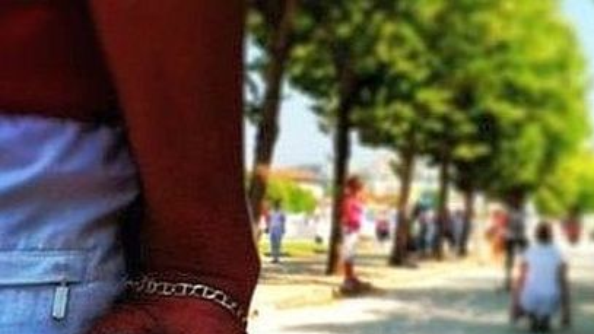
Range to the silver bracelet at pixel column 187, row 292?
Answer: 38.1 in
